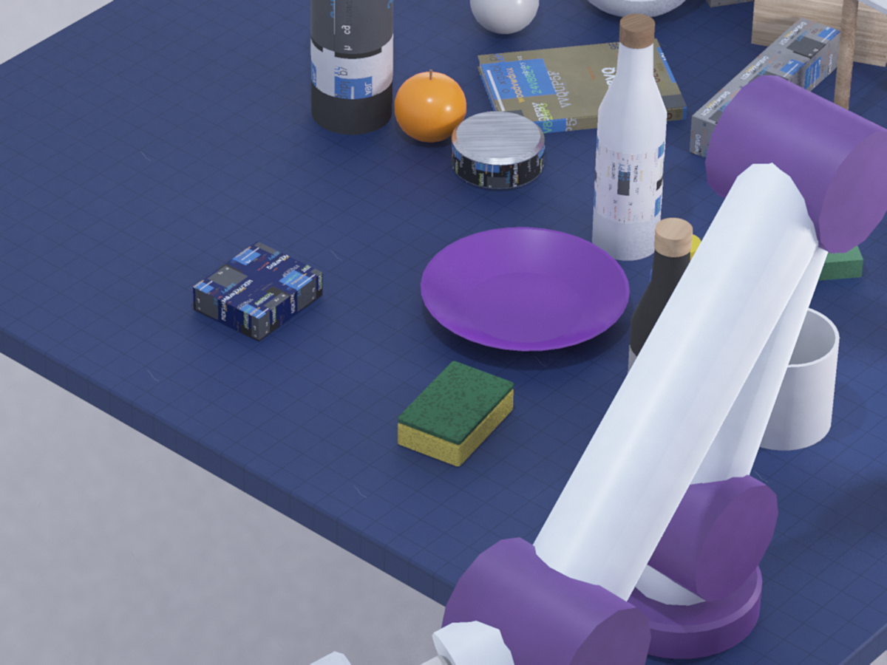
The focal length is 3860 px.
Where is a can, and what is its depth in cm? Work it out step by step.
Location: (497, 150)
Endpoints: (452, 150), (543, 150)
Apparent span = 543 − 452 = 91 px
Actual span ≈ 8.4 cm
Depth = focal length × actual span ÷ apparent span = 3860 × 8.4 ÷ 91 = 356.3 cm
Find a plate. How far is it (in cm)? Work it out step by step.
Location: (525, 289)
Endpoints: (421, 289), (628, 289)
Apparent span = 628 − 421 = 207 px
Actual span ≈ 18.0 cm
Depth = focal length × actual span ÷ apparent span = 3860 × 18.0 ÷ 207 = 335.7 cm
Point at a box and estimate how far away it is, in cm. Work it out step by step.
Location: (257, 291)
Endpoints: (216, 321), (298, 260)
Apparent span = √((298 − 216)² + (321 − 260)²) = 102 px
Actual span ≈ 9.3 cm
Depth = focal length × actual span ÷ apparent span = 3860 × 9.3 ÷ 102 = 351.9 cm
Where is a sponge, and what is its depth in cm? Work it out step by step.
Location: (455, 413)
Endpoints: (427, 386), (484, 439)
Apparent span = √((484 − 427)² + (439 − 386)²) = 78 px
Actual span ≈ 6.7 cm
Depth = focal length × actual span ÷ apparent span = 3860 × 6.7 ÷ 78 = 331.6 cm
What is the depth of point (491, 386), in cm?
323.8
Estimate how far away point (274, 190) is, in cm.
351.4
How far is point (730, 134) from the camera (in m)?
2.89
